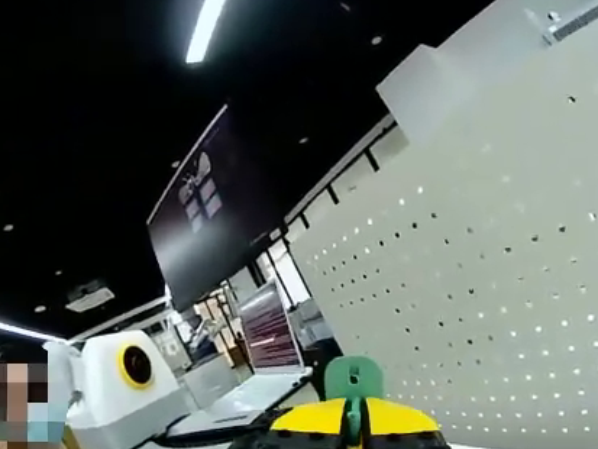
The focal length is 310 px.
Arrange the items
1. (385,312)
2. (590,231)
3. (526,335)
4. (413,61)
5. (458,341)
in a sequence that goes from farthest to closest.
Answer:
(413,61)
(385,312)
(458,341)
(526,335)
(590,231)

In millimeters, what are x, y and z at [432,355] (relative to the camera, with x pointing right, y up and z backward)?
(147, -147, -297)

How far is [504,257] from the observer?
205 millimetres

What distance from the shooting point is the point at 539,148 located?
0.16 meters

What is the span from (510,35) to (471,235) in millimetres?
2748

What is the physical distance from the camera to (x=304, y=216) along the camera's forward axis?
5.35 m

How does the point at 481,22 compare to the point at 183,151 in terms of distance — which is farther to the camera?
the point at 183,151

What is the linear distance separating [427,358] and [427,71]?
2.83 metres

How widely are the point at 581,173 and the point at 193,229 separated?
0.85 meters

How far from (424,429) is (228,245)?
701 mm

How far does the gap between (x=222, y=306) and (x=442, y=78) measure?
406.9 cm

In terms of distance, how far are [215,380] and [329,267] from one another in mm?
4222

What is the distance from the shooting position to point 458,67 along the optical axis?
2.28 meters

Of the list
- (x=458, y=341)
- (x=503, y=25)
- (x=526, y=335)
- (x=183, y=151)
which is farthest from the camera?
(x=183, y=151)

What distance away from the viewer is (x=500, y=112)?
0.587 feet

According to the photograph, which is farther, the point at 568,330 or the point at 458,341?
the point at 458,341

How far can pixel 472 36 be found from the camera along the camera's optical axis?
206.2 centimetres

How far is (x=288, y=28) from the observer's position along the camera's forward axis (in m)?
2.13

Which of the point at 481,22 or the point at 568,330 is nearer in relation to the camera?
the point at 568,330

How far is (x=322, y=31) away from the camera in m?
2.24

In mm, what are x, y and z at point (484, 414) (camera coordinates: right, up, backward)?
(201, -213, -247)

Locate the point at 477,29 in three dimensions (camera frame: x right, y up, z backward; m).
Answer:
(1.473, 1.824, -1.999)

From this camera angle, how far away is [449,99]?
2.31m
